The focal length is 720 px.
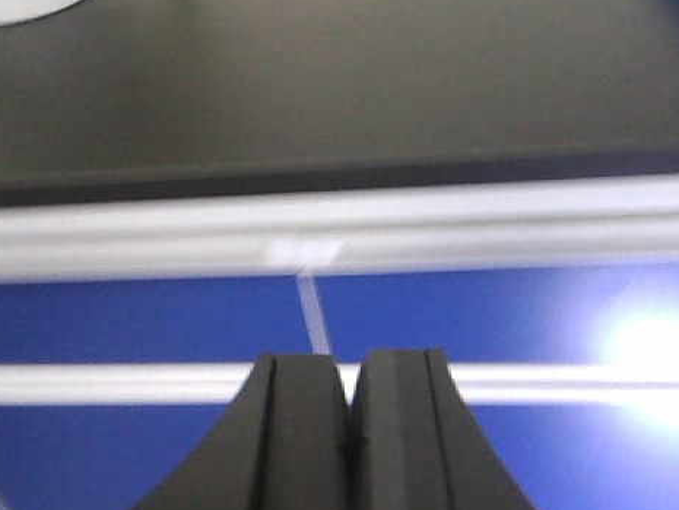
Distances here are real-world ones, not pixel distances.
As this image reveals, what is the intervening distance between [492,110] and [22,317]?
1.284 feet

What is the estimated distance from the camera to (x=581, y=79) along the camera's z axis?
45.5 centimetres

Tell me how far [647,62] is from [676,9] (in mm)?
87

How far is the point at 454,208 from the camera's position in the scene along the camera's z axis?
43.1 centimetres

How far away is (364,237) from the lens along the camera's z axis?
475 mm

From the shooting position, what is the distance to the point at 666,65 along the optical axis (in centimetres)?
45.3

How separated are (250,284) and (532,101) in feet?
0.759

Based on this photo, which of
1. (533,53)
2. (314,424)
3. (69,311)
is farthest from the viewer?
(69,311)

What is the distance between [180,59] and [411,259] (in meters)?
0.257

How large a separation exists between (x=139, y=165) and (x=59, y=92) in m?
0.154

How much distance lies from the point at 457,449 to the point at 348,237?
1.271 feet

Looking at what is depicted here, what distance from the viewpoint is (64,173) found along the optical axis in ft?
1.529

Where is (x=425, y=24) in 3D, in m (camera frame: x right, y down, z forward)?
(0.068, -0.181, 0.559)

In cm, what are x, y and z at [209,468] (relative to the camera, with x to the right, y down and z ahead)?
(-1.6, 2.6, 8.9)

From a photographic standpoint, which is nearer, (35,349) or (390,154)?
(390,154)

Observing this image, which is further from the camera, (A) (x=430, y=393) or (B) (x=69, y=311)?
(B) (x=69, y=311)

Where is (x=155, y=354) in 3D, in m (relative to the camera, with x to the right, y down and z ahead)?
(-0.147, 0.079, 0.586)

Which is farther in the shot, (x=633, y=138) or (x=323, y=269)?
(x=323, y=269)

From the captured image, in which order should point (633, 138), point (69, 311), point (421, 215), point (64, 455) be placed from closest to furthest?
point (633, 138) < point (421, 215) < point (69, 311) < point (64, 455)

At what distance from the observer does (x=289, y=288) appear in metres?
0.522

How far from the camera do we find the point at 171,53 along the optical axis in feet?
1.933

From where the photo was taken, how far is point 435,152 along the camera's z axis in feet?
1.369

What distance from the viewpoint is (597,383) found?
0.545 m
